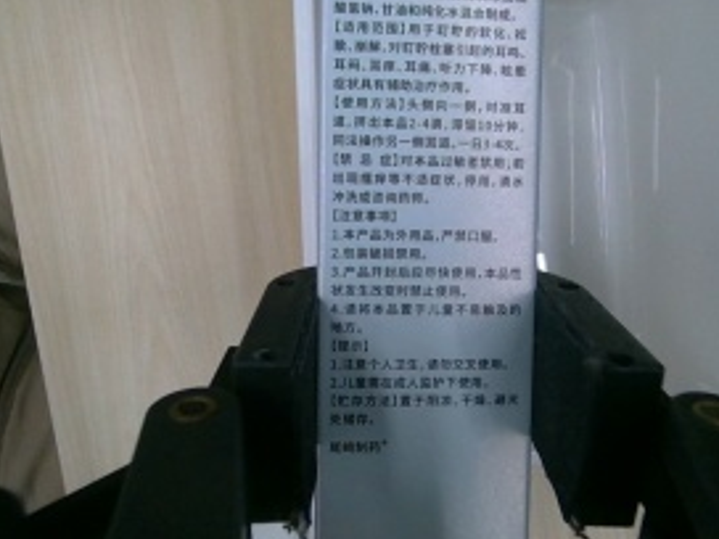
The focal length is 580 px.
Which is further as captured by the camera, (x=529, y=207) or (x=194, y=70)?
(x=194, y=70)

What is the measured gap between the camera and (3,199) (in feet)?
1.38

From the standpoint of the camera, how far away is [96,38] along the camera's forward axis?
33.3 cm

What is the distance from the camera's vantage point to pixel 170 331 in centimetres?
33.4

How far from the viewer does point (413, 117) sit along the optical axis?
91mm

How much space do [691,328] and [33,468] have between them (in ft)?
1.41

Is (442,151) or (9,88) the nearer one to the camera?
(442,151)

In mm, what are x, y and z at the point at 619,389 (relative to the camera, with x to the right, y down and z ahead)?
(32, 15, 71)

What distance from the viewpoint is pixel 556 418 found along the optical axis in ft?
0.27

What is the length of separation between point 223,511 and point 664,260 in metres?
0.32

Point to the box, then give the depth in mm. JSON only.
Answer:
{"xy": [421, 151], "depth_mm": 91}

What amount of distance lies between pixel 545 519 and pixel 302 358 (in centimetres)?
31.6

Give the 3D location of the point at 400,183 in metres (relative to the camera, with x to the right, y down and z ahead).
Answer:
(0.007, -0.014, 0.091)

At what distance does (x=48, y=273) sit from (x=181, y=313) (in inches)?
3.14

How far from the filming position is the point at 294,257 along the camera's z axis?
0.34 meters

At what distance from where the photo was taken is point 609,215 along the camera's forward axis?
13.33 inches

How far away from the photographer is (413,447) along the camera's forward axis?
91 millimetres

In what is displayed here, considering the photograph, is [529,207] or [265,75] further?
[265,75]
